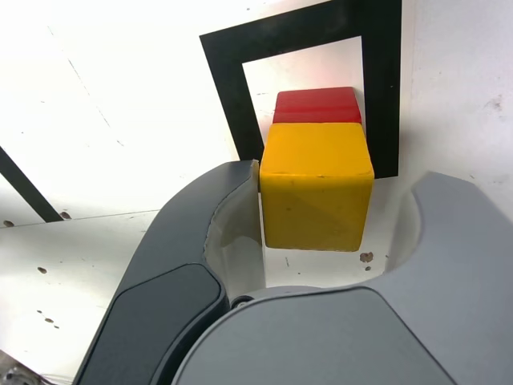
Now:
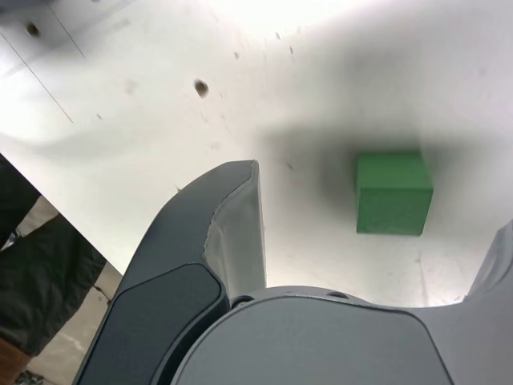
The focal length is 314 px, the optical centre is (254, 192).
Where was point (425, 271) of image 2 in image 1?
hidden
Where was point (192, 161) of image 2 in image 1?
[44, 298]
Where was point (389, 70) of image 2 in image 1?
hidden
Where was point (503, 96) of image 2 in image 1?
hidden
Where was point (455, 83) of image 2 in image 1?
hidden
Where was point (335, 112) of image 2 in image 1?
hidden
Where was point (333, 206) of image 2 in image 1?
hidden
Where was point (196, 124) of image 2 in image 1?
[43, 284]
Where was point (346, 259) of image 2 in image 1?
hidden
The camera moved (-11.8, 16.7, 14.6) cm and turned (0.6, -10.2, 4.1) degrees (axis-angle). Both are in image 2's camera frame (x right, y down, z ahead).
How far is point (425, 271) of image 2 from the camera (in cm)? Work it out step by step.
Same point in image 1: hidden, so can't triangulate
Depth ≈ 27.2 cm
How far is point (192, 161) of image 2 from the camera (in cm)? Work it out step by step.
Same point in image 1: (44, 298)
Lens distortion: small
Without the rotation = (44, 298) rotated by (-0.6, 10.2, -4.1) degrees = (124, 303)
Shift in y = 303 - 161 = 142 px
Pixels from centre = 303 - 192 = 111 px
Depth = (focal length × move down - pixels from centre × move ahead) / shift = (314 × 16.7 - 111 × 14.6) / 142 = (5243.8 - 1620.6) / 142 = 3623.2 / 142 = 25.5 cm
